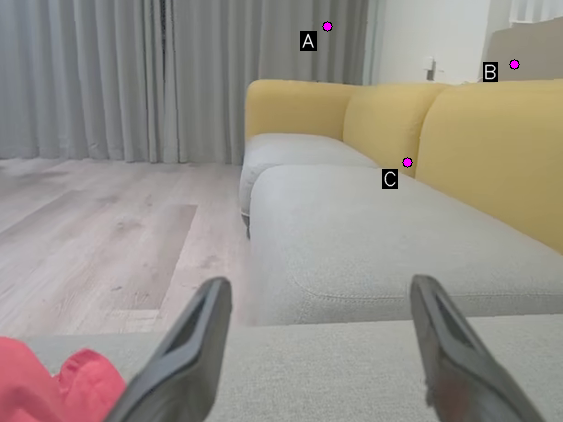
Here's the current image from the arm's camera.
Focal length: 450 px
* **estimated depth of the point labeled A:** 3.56 metres
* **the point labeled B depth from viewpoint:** 1.63 metres
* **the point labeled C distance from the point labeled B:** 0.52 metres
